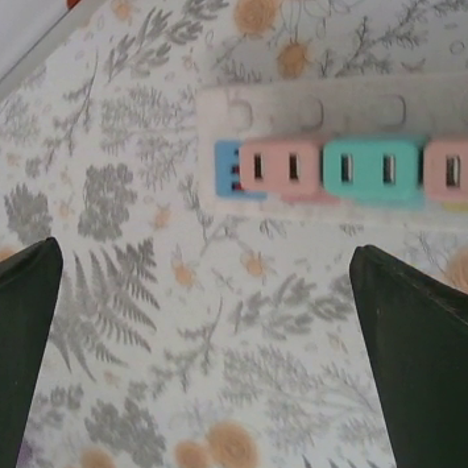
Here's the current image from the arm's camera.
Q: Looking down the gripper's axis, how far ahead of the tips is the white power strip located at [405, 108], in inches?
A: Around 4.4 inches.
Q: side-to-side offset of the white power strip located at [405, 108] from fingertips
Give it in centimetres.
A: Right by 9.7 centimetres.
